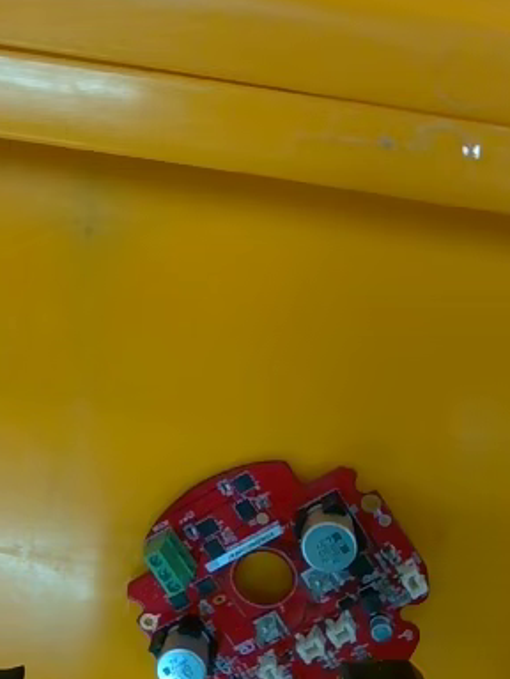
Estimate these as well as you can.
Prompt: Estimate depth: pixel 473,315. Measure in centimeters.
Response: about 20.5 cm

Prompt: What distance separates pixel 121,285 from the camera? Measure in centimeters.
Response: about 19.9 cm

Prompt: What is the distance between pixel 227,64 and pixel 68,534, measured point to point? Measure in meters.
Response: about 0.162 m

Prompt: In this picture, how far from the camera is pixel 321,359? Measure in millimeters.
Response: about 208 mm

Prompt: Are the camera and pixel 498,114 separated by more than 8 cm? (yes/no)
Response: yes

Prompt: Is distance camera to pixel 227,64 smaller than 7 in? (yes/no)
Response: yes

